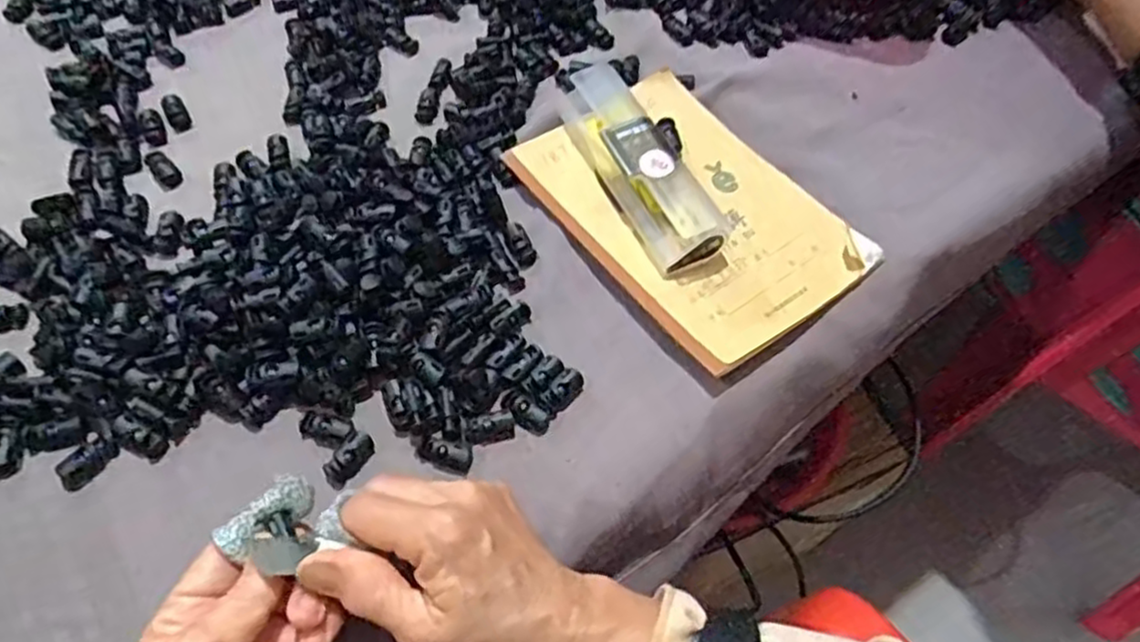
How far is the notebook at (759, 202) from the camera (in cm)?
46.6
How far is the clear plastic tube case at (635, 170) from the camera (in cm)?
46.3
